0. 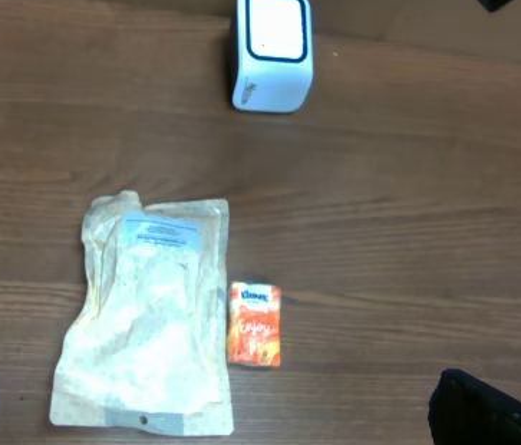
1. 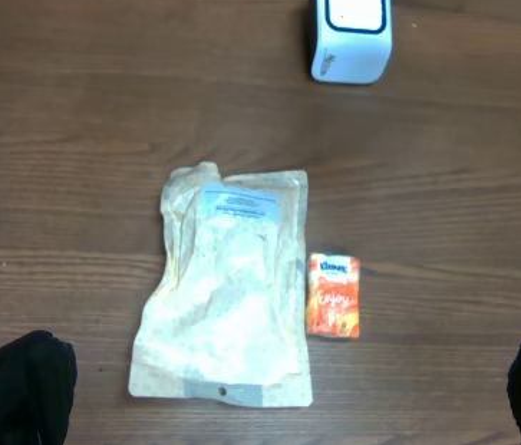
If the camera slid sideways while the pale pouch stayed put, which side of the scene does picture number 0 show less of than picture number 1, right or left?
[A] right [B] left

B

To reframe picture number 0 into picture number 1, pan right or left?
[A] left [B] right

A

